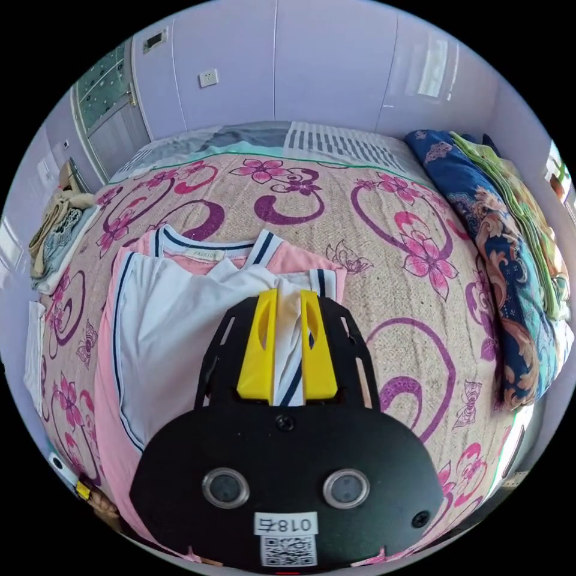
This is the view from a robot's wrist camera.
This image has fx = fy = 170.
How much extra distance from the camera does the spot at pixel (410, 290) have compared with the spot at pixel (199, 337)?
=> About 5.9 cm.
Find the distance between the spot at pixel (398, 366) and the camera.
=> About 17.4 cm.
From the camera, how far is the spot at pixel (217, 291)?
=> About 17.7 cm.
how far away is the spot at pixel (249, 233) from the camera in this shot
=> About 25.4 cm.
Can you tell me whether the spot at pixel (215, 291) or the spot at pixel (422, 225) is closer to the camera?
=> The spot at pixel (215, 291).
